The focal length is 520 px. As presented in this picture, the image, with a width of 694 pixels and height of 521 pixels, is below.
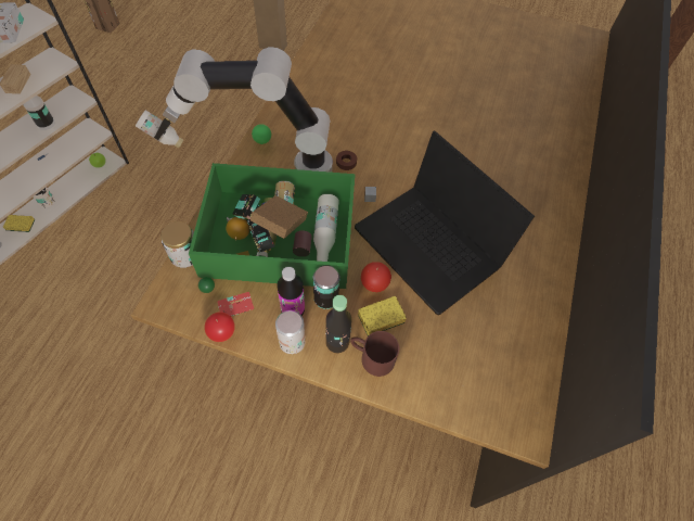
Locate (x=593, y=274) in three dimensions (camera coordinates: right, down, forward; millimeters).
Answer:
(618, 34, 1295)

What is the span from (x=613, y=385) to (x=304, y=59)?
57.78 inches

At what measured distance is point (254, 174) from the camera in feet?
4.794

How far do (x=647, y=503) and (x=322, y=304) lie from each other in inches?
56.61

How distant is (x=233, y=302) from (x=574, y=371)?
856 millimetres

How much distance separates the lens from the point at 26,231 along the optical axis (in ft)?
7.522

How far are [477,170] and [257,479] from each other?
129.0 centimetres

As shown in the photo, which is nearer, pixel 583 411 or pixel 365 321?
pixel 583 411

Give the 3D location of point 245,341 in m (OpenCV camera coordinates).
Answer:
(-0.256, 0.204, 1.305)

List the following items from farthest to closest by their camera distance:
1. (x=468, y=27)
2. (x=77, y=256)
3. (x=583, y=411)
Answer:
(x=77, y=256)
(x=468, y=27)
(x=583, y=411)

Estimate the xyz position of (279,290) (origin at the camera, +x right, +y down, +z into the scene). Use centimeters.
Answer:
(-16.1, 7.1, 122.9)

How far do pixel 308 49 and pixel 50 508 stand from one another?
183.4cm

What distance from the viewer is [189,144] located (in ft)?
8.575

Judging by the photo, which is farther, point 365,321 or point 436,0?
point 436,0

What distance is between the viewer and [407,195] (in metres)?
1.549

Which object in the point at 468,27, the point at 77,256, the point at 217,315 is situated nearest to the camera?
the point at 217,315

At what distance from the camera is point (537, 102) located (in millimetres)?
1797

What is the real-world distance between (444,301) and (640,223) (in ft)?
1.617

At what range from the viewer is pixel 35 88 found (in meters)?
1.959

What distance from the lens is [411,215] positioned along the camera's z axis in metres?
1.511

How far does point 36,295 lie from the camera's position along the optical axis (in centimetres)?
215.3

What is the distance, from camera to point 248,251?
56.65 inches

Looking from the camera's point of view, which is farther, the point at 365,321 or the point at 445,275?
the point at 445,275
